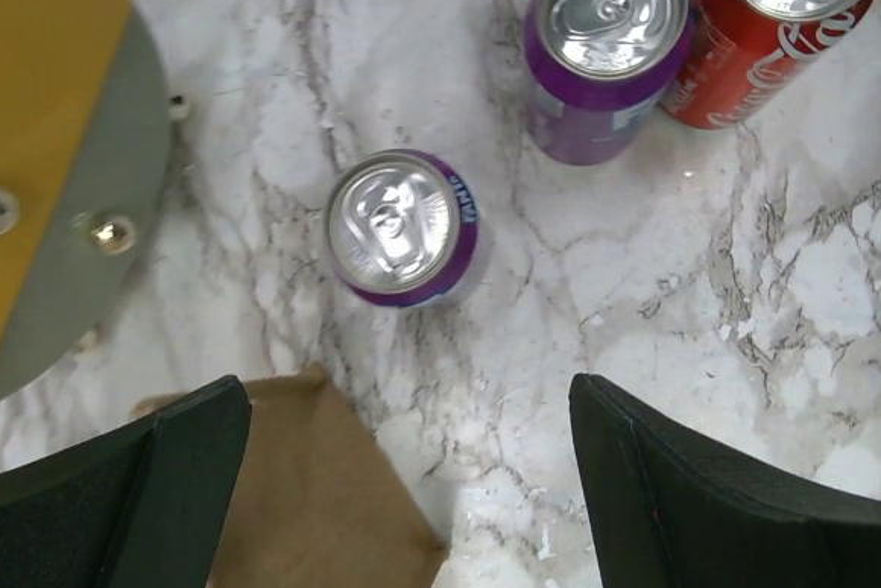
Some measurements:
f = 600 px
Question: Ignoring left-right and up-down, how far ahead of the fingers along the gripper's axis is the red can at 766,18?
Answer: roughly 5 inches

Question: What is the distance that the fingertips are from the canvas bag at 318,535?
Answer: roughly 5 inches

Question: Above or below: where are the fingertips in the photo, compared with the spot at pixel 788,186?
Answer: below

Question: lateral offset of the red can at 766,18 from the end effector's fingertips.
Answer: 5 inches to the right

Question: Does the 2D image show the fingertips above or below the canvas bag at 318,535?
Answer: above

